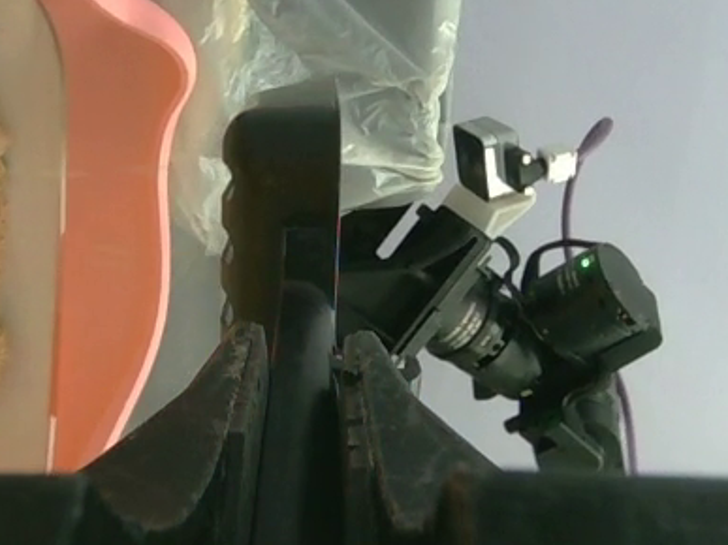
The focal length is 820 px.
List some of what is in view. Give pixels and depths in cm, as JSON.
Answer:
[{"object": "handle", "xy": [307, 470], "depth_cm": 10.2}]

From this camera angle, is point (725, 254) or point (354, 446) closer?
point (354, 446)

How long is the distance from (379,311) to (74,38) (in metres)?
0.213

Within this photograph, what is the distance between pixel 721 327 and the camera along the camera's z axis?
3.120ft

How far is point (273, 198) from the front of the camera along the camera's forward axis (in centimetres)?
17.3

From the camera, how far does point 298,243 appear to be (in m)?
0.171

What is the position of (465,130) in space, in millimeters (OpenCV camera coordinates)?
(59, -84, 481)

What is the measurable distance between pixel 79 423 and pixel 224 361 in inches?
12.63

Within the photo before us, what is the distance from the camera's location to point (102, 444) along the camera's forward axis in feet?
1.264

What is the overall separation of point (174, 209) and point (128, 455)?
0.341 metres

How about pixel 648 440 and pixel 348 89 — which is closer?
pixel 348 89

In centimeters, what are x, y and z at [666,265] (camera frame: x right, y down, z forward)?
(33.5, -0.9, 92.8)

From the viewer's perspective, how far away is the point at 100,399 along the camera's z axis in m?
0.394

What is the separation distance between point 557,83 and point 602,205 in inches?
5.78

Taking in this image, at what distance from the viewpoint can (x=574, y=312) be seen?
0.496m

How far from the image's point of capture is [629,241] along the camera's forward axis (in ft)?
3.022

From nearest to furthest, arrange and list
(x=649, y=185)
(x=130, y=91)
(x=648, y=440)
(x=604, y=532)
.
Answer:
1. (x=604, y=532)
2. (x=130, y=91)
3. (x=649, y=185)
4. (x=648, y=440)

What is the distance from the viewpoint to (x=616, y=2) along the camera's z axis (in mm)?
818
